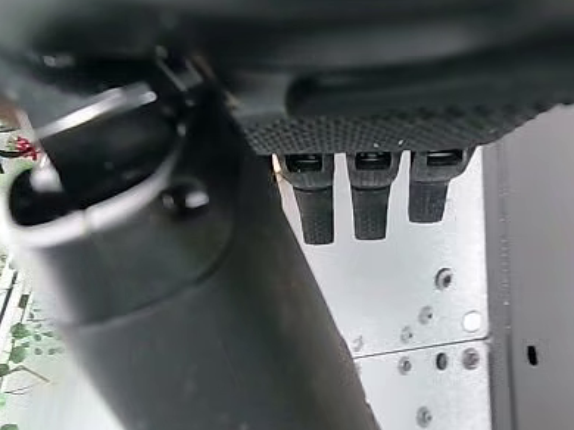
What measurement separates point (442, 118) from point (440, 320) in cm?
17.8

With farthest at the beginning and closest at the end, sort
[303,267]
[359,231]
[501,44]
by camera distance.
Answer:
[359,231] > [303,267] > [501,44]

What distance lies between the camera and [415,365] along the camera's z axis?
22.3 cm

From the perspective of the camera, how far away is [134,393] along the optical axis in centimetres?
6.0

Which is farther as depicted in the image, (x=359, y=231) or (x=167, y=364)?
(x=359, y=231)

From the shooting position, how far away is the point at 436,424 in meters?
0.202

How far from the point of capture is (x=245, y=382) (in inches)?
2.39

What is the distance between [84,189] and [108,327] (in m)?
0.017

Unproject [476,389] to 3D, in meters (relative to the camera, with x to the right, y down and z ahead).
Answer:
(0.085, 0.077, 0.191)

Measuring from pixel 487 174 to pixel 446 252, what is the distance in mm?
44

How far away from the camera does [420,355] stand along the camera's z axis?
224 millimetres

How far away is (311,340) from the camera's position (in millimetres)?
67

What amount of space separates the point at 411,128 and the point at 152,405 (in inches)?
2.16

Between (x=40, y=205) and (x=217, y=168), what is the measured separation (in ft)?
0.069

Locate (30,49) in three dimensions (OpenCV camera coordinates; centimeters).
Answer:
(-2.6, -1.7, 5.1)

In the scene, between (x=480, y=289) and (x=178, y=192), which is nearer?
(x=178, y=192)

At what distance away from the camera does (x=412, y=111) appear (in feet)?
0.195

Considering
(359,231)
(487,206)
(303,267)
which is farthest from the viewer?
(487,206)

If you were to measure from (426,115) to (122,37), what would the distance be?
0.038 meters

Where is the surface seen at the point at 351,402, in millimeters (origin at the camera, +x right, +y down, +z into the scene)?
(11, 32, 74)

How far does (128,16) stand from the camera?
0.154 ft

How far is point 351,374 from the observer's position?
7.7 cm
